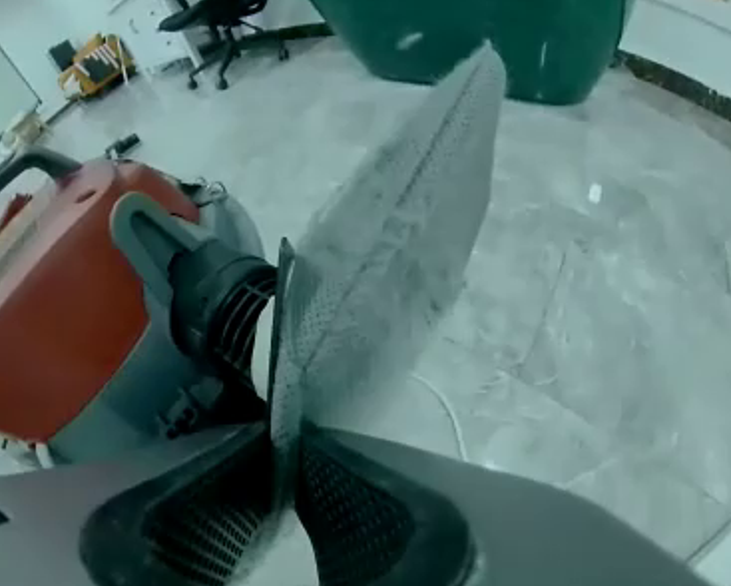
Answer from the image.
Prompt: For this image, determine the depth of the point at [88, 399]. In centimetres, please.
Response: 10.5 centimetres

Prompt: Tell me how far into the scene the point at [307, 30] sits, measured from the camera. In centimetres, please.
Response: 152.0 centimetres

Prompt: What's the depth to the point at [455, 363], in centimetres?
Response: 49.0 centimetres

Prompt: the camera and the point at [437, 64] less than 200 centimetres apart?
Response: yes

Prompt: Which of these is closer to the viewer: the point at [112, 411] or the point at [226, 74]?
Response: the point at [112, 411]

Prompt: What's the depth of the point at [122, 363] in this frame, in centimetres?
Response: 11.5 centimetres

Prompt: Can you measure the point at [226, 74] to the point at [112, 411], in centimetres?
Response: 203.9 centimetres

